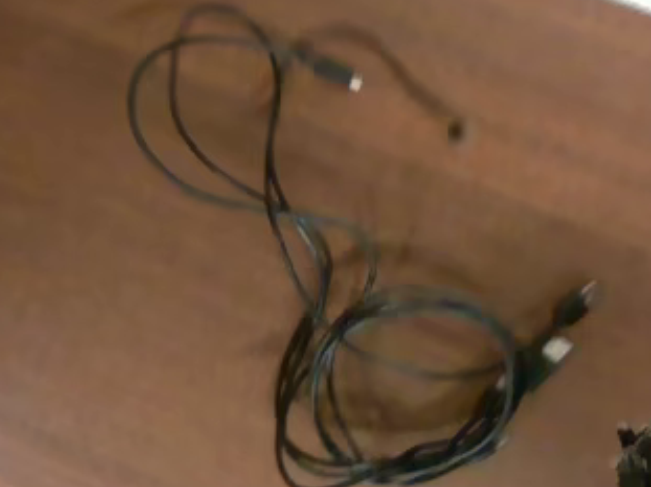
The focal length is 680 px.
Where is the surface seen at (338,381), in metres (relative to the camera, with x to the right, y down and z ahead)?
(0.007, 0.080, 0.398)

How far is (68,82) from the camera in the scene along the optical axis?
42.8 cm

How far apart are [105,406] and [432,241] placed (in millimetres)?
215

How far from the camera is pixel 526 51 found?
42.6 centimetres

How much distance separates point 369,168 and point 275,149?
59 millimetres

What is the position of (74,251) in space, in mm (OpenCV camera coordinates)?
(-153, 5, 411)

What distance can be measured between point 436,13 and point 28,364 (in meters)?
0.332

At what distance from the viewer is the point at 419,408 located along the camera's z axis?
0.394 metres

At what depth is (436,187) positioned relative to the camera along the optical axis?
414 mm

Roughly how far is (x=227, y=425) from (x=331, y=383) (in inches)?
2.56

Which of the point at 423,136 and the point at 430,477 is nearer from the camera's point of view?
the point at 430,477

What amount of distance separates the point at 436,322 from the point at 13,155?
0.920ft

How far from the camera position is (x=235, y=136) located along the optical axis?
1.382ft

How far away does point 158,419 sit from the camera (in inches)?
15.57

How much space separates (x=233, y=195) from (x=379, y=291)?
0.348 ft

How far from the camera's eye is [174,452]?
0.392m

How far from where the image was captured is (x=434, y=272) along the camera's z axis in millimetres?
406

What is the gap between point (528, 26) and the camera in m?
0.429

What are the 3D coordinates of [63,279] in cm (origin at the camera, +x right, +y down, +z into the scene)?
(-15.8, 2.1, 40.9)

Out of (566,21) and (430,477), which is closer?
(430,477)
